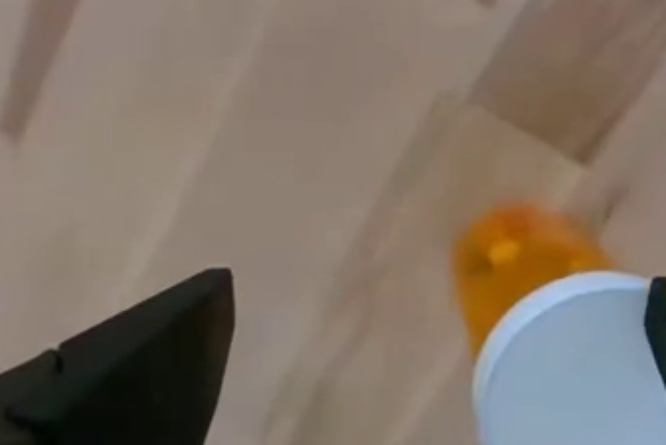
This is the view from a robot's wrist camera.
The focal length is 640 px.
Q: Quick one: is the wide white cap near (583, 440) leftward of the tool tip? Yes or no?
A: No.
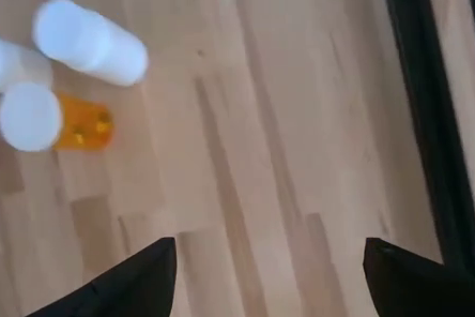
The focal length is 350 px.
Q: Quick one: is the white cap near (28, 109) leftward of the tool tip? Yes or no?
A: Yes.
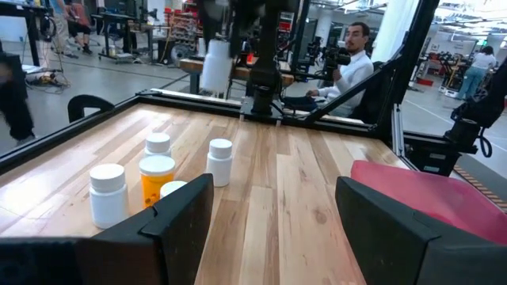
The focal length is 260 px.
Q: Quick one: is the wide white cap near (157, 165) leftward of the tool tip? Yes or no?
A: Yes.
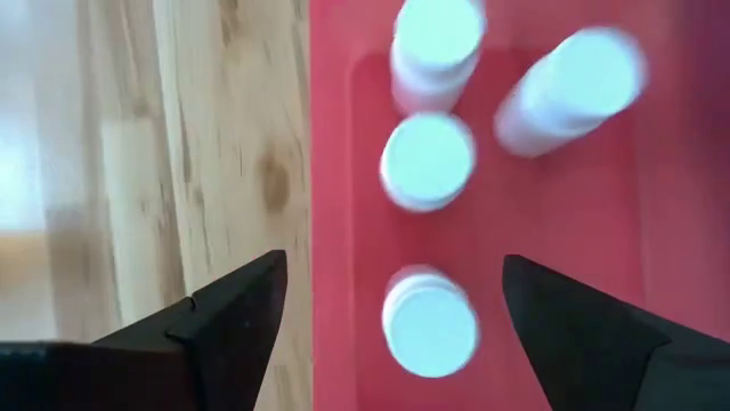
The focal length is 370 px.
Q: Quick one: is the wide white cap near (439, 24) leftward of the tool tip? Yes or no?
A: No.
